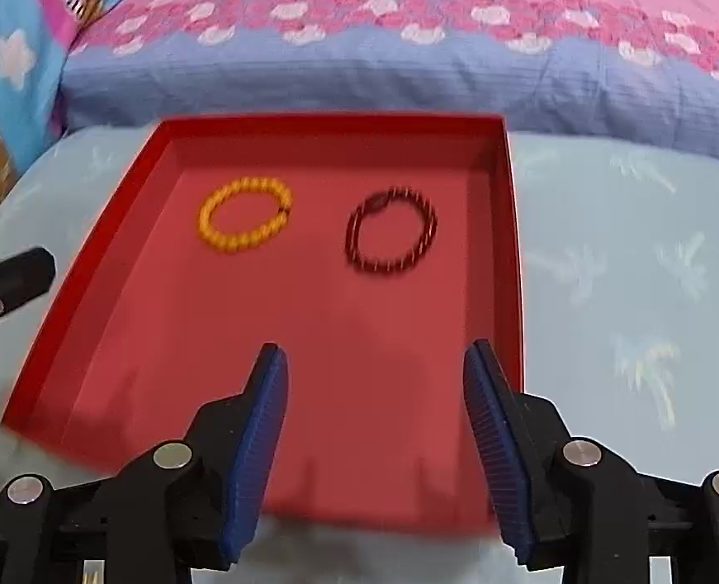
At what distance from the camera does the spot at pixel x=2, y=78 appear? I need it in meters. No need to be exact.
About 0.37 meters.
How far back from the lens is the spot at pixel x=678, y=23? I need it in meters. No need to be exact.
Roughly 0.40 meters from the viewpoint.
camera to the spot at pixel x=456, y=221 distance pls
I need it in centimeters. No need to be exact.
The depth is 32 centimeters.
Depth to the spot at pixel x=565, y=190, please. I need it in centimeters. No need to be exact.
Its depth is about 32 centimeters.
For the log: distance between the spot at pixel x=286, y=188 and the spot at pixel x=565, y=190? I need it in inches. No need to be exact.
Looks like 8 inches.
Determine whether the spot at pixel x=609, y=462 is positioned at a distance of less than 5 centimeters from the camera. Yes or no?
No
